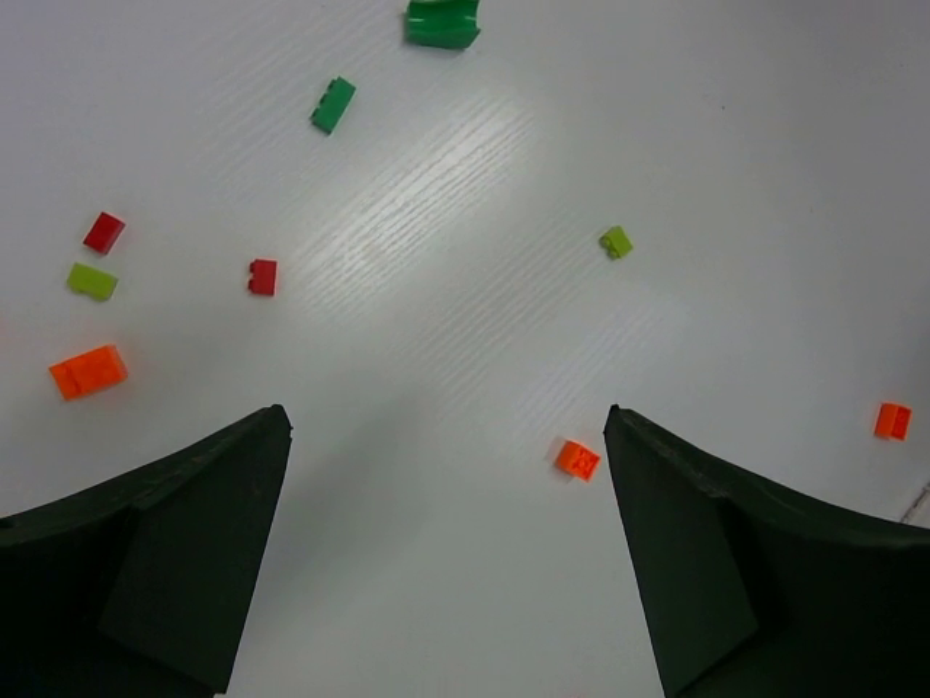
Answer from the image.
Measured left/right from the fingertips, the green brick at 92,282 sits 153 mm to the left.
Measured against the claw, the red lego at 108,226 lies left.
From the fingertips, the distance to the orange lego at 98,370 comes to 175 mm.
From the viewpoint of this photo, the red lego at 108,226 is 238 mm away.
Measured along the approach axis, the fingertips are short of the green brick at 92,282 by 95 mm.
